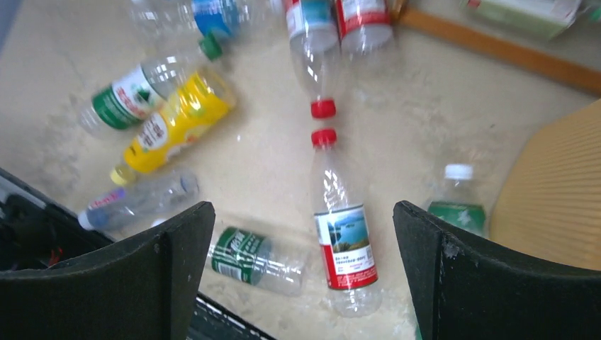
Prompt: Which way would a fan aimed from the white-labelled bottle at (341, 222) at the yellow bottle at (201, 102) push the air, right or left as seen by the camera?
Response: left

Prompt: Which way do you tap the white-labelled bottle at (341, 222), left or right in this view, to open the gap between it and the yellow bottle at (201, 102)?
Response: right

